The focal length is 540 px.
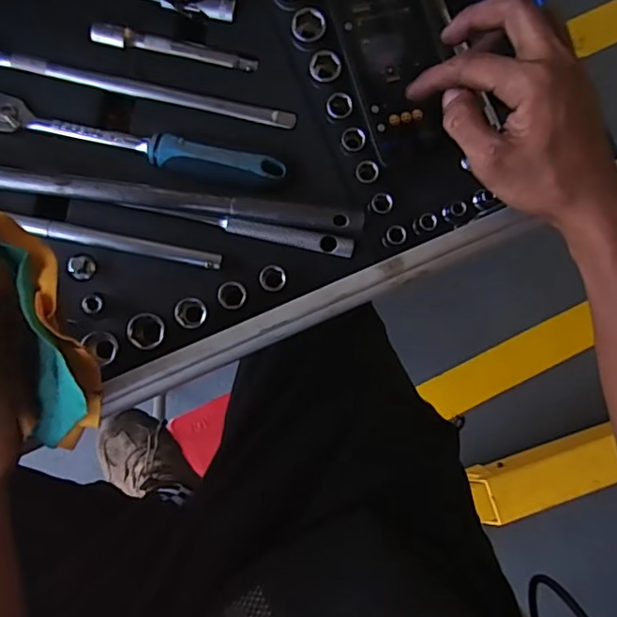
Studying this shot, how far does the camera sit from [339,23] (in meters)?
0.41

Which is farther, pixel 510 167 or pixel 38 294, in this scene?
pixel 510 167

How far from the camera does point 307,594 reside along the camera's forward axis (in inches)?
14.67

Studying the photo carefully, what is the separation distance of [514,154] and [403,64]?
0.422ft

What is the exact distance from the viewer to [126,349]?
38.6 centimetres

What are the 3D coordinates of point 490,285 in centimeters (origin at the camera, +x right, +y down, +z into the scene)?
(40.6, -5.1, 121.2)

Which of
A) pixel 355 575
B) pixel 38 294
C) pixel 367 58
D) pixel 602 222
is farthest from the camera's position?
pixel 367 58

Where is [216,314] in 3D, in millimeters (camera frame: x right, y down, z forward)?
(-66, 4, 390)

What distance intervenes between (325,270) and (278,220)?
0.05 meters

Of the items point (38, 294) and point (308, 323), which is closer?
point (38, 294)

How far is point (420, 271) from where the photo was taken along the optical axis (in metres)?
0.39

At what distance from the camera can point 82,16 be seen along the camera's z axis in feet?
1.38

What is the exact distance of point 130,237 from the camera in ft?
1.33

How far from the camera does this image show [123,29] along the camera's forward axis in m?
0.41

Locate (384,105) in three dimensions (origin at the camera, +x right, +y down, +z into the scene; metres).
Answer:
(0.057, -0.152, 0.410)

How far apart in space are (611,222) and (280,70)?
0.854ft

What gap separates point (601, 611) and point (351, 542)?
0.94m

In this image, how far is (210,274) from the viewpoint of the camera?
39.5cm

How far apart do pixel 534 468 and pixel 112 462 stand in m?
0.84

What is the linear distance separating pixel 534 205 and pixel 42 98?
14.15 inches

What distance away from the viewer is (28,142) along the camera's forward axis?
39.9 cm

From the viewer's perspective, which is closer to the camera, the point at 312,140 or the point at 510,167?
the point at 510,167

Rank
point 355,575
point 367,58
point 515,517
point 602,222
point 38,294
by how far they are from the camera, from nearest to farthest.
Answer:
1. point 38,294
2. point 602,222
3. point 355,575
4. point 367,58
5. point 515,517
